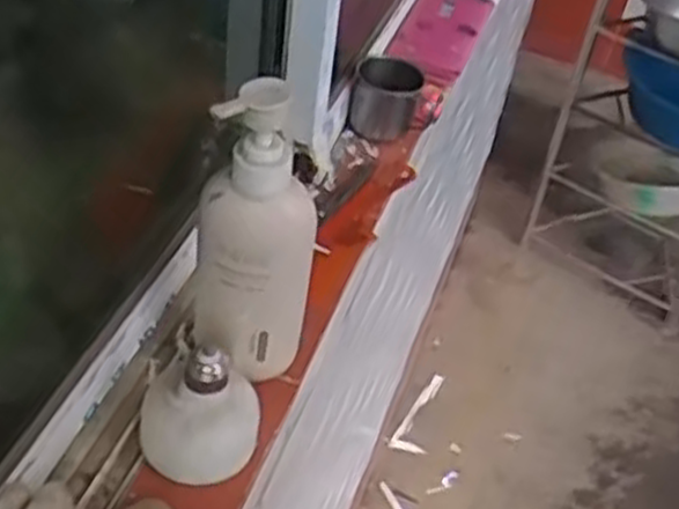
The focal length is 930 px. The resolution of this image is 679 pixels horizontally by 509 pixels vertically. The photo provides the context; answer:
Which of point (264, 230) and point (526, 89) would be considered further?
point (526, 89)

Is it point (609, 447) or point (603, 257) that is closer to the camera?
point (609, 447)

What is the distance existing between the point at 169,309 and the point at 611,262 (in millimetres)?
1591

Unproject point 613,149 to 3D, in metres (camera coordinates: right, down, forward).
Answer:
(0.586, -0.224, 1.970)

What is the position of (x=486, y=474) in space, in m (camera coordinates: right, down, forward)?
(0.284, 0.425, 1.797)

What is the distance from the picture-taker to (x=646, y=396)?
192.5cm

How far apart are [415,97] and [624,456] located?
119.7cm

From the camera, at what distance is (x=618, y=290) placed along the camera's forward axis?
2.087 m

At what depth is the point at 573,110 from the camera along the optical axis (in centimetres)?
203.9

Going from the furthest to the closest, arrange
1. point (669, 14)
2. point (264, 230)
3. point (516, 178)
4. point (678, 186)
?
point (516, 178) > point (678, 186) > point (669, 14) > point (264, 230)

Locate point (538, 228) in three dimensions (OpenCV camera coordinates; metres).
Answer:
(0.456, -0.060, 2.117)

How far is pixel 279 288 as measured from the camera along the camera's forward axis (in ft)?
1.993

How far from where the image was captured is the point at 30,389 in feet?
2.122

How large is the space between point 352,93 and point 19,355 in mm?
419

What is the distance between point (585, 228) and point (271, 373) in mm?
1598

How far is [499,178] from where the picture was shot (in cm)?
234.6

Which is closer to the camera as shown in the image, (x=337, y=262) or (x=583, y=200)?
(x=337, y=262)

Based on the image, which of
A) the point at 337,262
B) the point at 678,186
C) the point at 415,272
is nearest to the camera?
the point at 337,262

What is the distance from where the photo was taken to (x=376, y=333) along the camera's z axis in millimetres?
1380

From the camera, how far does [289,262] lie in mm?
593

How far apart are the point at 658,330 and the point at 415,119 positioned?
1.297 m

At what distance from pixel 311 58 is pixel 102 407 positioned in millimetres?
350

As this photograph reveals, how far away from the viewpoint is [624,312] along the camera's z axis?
205.5 cm
